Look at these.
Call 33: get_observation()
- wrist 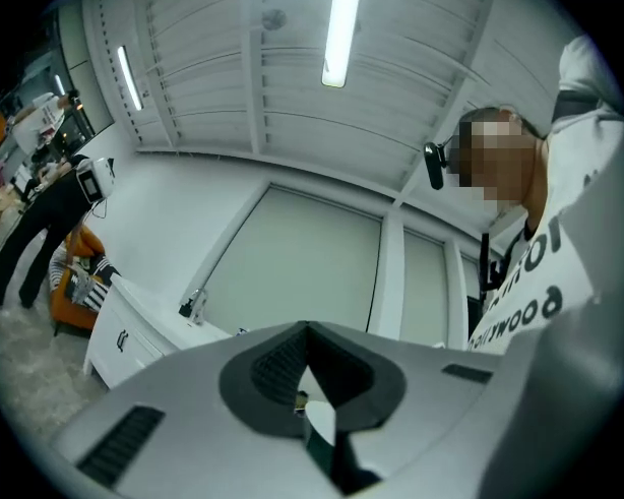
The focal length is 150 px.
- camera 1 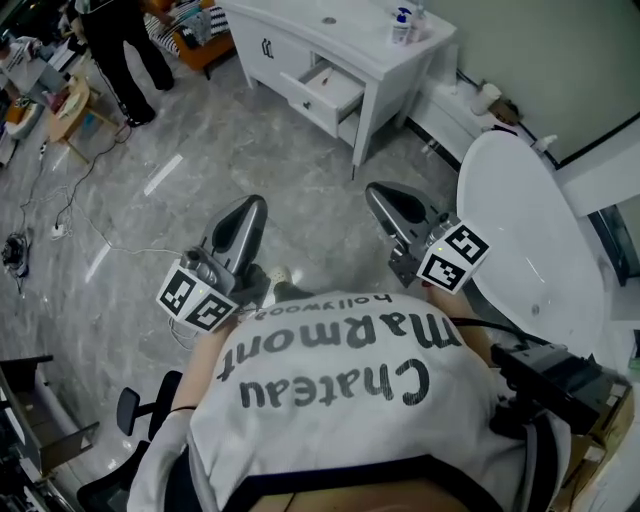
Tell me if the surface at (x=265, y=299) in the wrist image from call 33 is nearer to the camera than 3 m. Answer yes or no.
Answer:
Yes
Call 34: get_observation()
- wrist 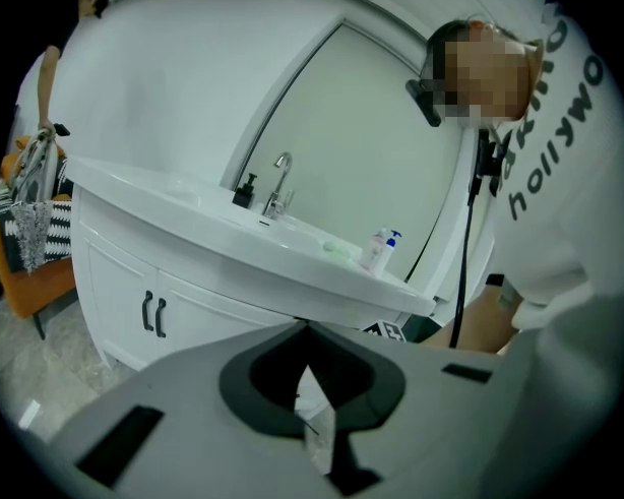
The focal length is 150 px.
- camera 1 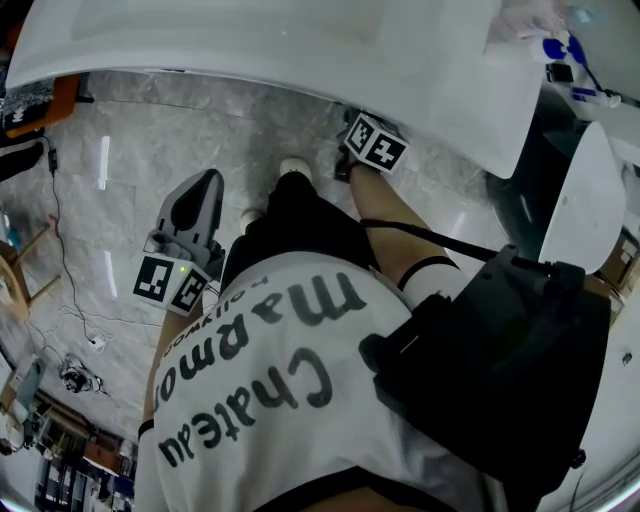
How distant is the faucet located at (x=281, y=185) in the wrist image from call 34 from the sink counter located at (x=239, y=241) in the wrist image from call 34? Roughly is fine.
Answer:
0.5 m
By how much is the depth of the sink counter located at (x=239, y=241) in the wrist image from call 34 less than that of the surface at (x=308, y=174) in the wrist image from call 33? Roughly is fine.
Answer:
1.7 m
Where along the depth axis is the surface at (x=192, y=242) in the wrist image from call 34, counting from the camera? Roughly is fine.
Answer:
0.2 m
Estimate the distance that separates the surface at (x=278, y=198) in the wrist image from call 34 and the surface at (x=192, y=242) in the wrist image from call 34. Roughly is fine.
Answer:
0.5 m
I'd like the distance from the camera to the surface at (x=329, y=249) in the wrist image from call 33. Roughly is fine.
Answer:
1.6 m
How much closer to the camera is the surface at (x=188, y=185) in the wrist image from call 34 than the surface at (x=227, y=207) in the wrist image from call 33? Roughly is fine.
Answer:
1.0 m
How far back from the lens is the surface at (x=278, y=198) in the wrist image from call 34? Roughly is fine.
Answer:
0.6 m
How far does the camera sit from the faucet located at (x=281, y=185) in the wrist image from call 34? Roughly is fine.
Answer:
0.6 m
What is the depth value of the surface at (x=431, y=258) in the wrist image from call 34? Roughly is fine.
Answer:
1.2 m
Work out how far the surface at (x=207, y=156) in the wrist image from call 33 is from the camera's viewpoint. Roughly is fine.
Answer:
2.0 m
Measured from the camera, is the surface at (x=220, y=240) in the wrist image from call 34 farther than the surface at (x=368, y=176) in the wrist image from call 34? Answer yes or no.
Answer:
No
